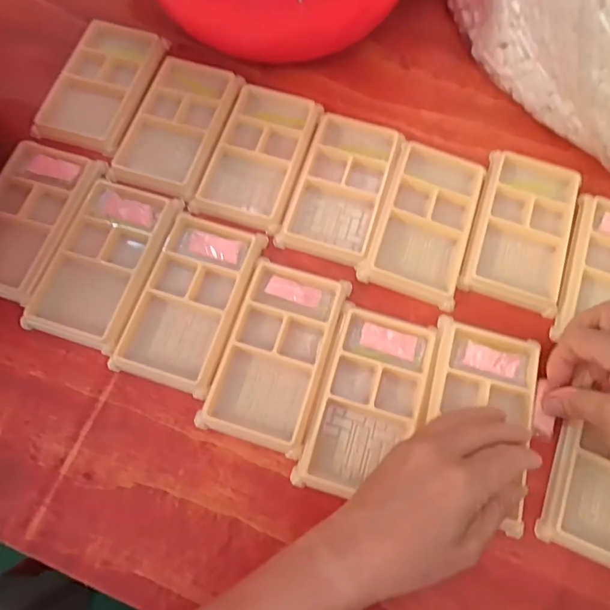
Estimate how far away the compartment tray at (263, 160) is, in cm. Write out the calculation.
Edges: (280, 92), (231, 222)
True span ≈ 12.4 cm
Span in pixels = √((280 − 231)² + (222 − 92)²) = 139 px
Focal length ≈ 440 px
Depth = focal length × true span / span in pixels = 440 × 12.4 / 139 = 39.3 cm
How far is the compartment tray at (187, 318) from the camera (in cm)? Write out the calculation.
Edges: (219, 224), (155, 382)
True span ≈ 13.3 cm
Span in pixels = √((219 − 155)² + (382 − 224)²) = 170 px
Depth = focal length × true span / span in pixels = 440 × 13.3 / 170 = 34.4 cm
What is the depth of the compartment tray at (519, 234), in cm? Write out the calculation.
Edges: (540, 160), (505, 301)
True span ≈ 12.4 cm
Span in pixels = √((540 − 505)² + (301 − 160)²) = 145 px
Depth = focal length × true span / span in pixels = 440 × 12.4 / 145 = 37.6 cm
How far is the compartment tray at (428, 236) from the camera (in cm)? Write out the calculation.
Edges: (452, 155), (402, 293)
True span ≈ 12.3 cm
Span in pixels = √((452 − 402)² + (293 − 155)²) = 147 px
Depth = focal length × true span / span in pixels = 440 × 12.3 / 147 = 36.8 cm
